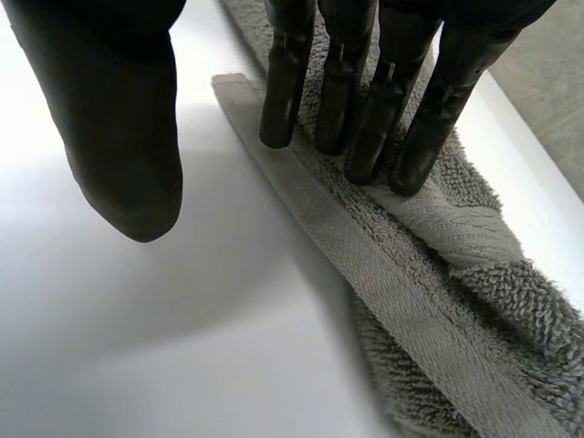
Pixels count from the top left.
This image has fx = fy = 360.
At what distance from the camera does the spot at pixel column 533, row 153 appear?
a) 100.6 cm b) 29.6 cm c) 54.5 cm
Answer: c
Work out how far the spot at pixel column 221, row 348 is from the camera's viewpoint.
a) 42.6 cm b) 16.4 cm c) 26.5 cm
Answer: b
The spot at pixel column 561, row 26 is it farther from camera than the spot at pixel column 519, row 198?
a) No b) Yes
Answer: b
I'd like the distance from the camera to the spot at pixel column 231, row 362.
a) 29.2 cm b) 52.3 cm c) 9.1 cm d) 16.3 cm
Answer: d
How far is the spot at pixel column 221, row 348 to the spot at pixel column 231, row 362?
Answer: 0.8 cm
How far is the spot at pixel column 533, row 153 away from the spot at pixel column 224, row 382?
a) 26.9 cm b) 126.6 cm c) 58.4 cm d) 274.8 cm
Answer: c
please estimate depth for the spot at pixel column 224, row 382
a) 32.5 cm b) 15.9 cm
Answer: b
